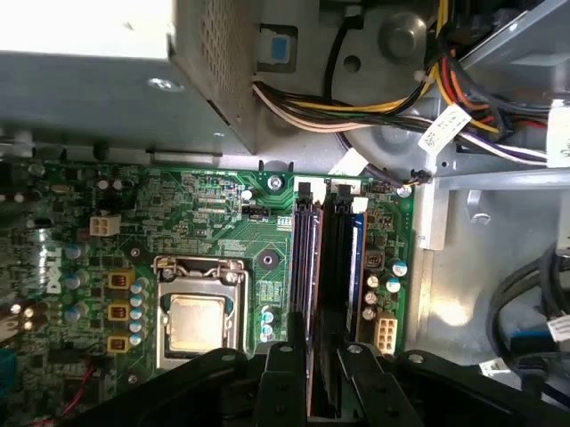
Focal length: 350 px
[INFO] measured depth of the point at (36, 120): 118 mm.
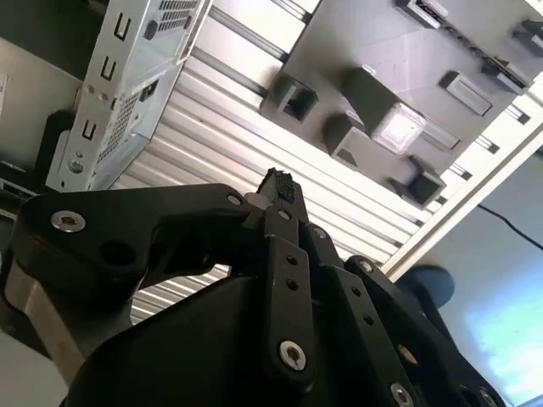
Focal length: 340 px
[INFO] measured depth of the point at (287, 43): 317 mm.
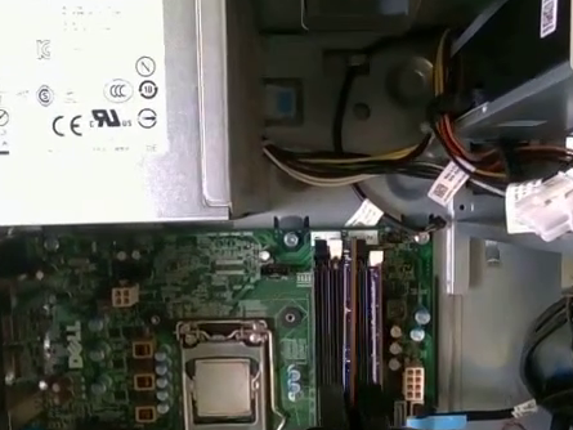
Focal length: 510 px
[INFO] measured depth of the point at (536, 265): 294 mm.
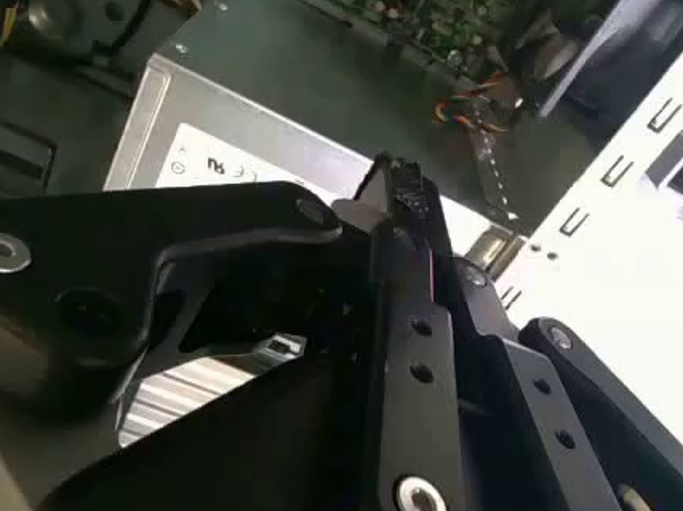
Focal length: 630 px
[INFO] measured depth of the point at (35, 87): 343 mm.
